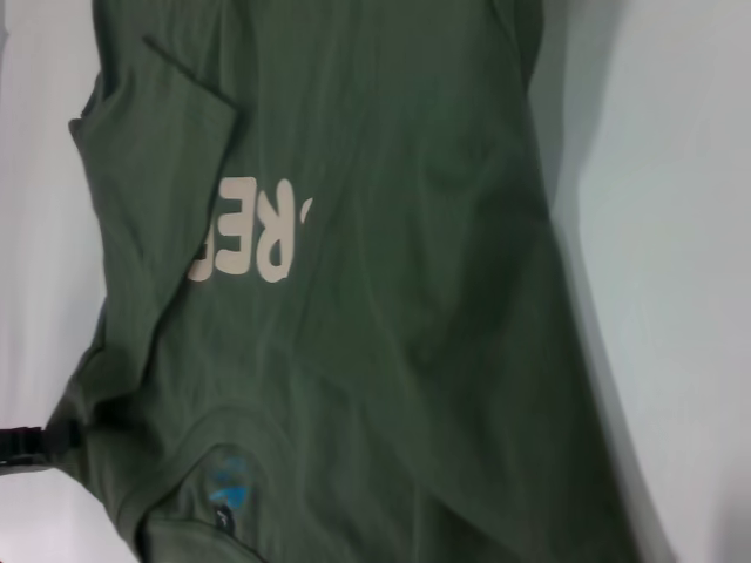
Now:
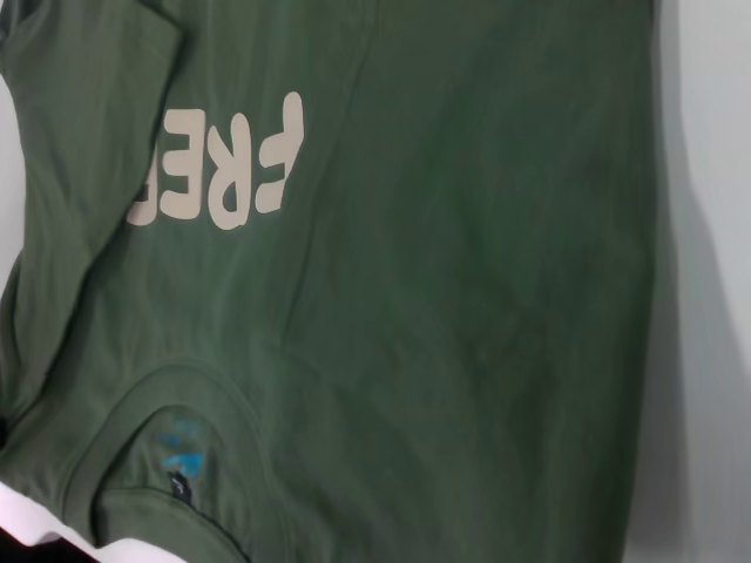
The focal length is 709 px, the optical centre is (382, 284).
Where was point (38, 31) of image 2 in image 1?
[111, 111]
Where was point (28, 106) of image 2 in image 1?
[101, 178]
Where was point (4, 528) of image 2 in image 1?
out of view
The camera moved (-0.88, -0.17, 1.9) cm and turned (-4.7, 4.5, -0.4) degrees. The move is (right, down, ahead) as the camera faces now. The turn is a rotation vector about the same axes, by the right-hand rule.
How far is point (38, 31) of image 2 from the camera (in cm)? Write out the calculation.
Same point in image 1: (111, 111)
Lens distortion: small
With the camera's turn undone = (111, 111) rotated by (4.7, -4.5, 0.4) degrees = (39, 38)
Disparity in y = 38 - 31 = 7 px, too small to triangulate
Estimated depth: about 46.5 cm
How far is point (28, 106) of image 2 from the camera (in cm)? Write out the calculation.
Same point in image 1: (101, 178)
Lens distortion: small
With the camera's turn undone = (101, 178) rotated by (4.7, -4.5, 0.4) degrees = (30, 110)
Disparity in y = 110 - 106 = 4 px, too small to triangulate
Estimated depth: about 47.3 cm
